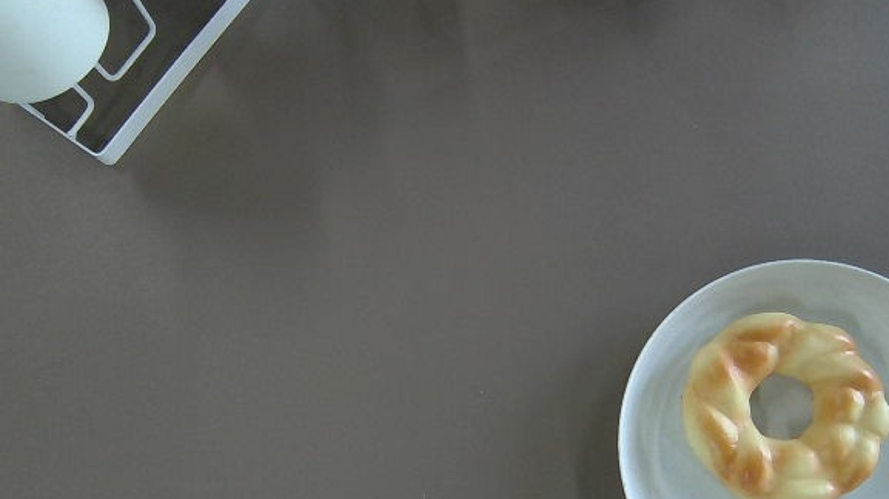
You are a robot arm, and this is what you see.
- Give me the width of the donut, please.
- About 9.7 cm, judging by the image.
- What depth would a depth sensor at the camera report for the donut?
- 35.6 cm, roughly.
